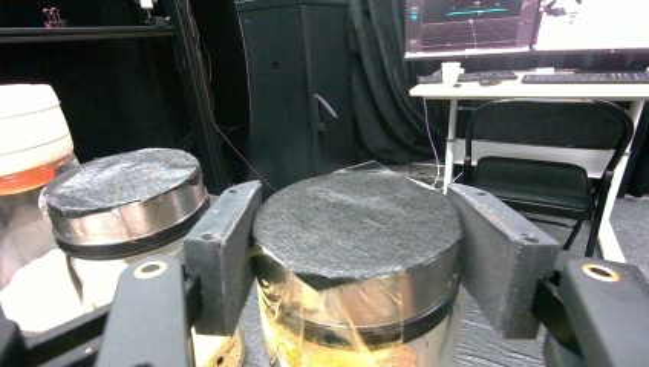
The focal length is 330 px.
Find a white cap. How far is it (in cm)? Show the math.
Location: (34, 132)
Endpoints: (36, 84), (36, 165)
Size in the image = 165 − 84 = 81 px
Real size ≈ 4.0 cm
Distance from the camera = focal length × real size ÷ size in the image = 330 × 4.0 ÷ 81 = 16.3 cm
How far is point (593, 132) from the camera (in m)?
0.998
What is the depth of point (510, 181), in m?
1.263
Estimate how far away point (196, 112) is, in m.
1.507
